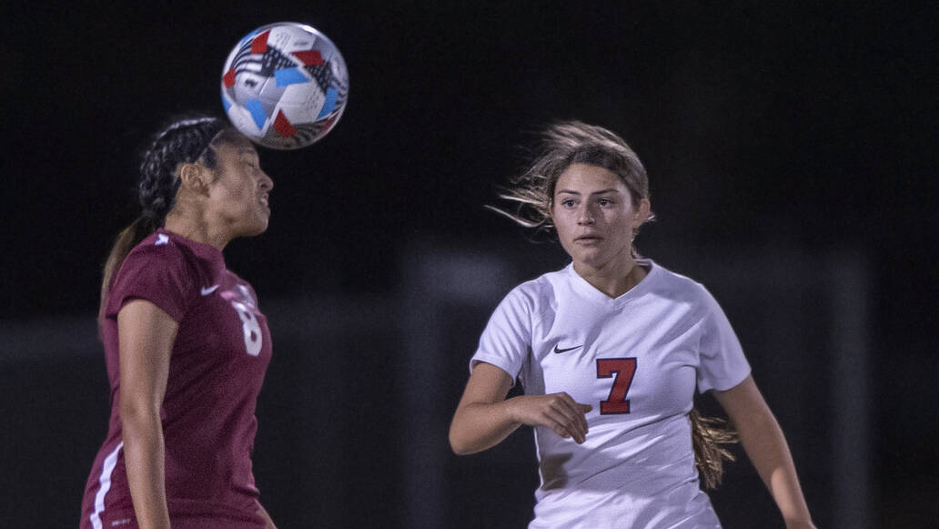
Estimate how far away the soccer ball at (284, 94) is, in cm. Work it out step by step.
Edges: (221, 86), (349, 86)
True size ~ 19.2 cm
Size in pixels = 349 - 221 = 128 px
Focal length ~ 12330 px
Distance = focal length * true size / size in pixels = 12330 * 19.2 / 128 = 1849.5 cm
